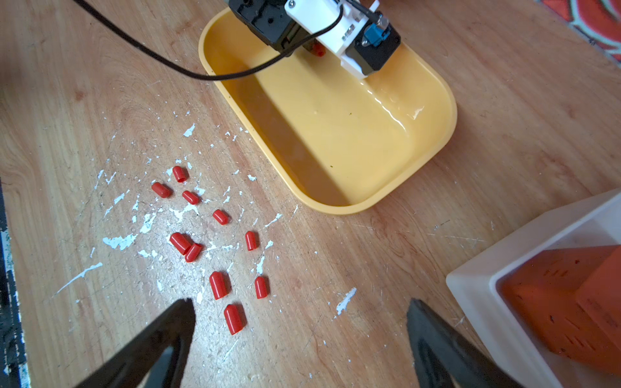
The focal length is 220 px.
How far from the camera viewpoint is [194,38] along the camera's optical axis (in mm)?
318

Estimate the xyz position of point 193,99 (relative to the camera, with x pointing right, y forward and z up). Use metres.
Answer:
(-0.146, 0.287, 0.112)

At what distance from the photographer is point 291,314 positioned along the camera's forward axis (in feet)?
0.685

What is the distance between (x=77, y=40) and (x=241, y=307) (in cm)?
44.5

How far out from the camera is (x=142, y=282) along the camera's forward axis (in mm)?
225

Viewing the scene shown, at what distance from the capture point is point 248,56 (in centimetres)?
28.1

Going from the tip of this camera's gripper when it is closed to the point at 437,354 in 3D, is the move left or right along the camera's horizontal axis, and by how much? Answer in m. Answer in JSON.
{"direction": "right", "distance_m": 0.045}

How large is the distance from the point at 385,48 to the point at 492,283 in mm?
188

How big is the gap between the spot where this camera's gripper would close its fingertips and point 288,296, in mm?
128

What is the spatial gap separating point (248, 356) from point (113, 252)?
17.9cm

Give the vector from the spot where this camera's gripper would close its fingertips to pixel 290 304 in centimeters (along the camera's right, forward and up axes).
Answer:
(-1.4, 11.6, -5.3)

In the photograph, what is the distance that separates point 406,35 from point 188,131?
31.5 centimetres

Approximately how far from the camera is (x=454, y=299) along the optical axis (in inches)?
8.04

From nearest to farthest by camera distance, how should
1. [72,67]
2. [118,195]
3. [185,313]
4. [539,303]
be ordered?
[185,313], [539,303], [118,195], [72,67]

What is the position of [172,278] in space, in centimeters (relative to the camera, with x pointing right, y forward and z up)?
(-13.5, 22.4, -8.5)

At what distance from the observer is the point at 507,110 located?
0.844ft

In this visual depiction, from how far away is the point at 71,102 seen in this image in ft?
0.978

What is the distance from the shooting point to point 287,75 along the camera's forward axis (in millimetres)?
286

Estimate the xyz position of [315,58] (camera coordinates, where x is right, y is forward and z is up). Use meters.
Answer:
(0.015, 0.292, 0.164)

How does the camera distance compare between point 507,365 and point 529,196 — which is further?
point 529,196

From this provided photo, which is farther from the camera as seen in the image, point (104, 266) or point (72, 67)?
point (72, 67)

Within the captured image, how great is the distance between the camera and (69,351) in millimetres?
211

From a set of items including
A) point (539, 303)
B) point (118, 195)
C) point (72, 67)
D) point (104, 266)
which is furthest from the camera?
point (72, 67)

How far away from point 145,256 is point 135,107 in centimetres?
18.7

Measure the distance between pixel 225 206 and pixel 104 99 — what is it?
232mm

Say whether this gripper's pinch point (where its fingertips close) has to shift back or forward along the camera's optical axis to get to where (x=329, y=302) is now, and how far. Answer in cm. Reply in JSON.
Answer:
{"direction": "forward", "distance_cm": 11.5}
